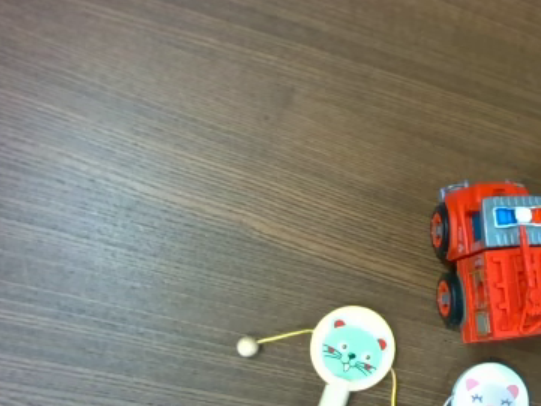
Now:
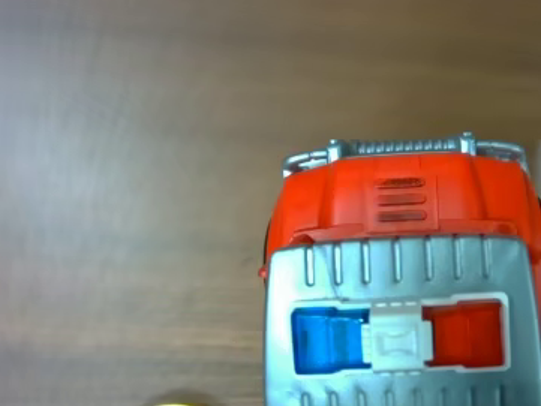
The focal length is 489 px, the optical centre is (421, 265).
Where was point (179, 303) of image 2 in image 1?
[379, 240]
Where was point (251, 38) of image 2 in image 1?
[461, 88]
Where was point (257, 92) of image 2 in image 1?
[458, 120]
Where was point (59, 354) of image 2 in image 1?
[292, 254]
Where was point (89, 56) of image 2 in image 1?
[362, 73]
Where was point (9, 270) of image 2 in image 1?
[277, 189]
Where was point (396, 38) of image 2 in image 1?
out of view
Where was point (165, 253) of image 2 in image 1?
[379, 205]
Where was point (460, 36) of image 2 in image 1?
out of view
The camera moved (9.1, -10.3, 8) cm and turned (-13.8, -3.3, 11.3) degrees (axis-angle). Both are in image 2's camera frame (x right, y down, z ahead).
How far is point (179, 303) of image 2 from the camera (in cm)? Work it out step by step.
Same point in image 1: (379, 240)
Lens distortion: small
Corrected for the turn = (379, 240) rotated by (13.8, 3.3, -11.3) degrees = (390, 126)
Disparity in x = 390 - 179 = 211 px
Pixels from centre = 390 - 421 = -31 px
Depth = (focal length · move right - pixels from centre · move ahead) / disparity = (489 · 9.1 - (-31) · 8) / 211 = (4449.9 - (-248)) / 211 = 4697.9 / 211 = 22.3 cm
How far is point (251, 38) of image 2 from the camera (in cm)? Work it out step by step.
Same point in image 1: (461, 88)
Lens distortion: small
Corrected for the turn = (461, 88) rotated by (13.8, 3.3, -11.3) degrees = (444, -70)
Disparity in x = 444 - 251 = 193 px
Pixels from centre = 444 - 421 = 23 px
Depth = (focal length · move right - pixels from centre · move ahead) / disparity = (489 · 9.1 - 23 · 8) / 193 = (4449.9 - 184) / 193 = 4265.9 / 193 = 22.1 cm
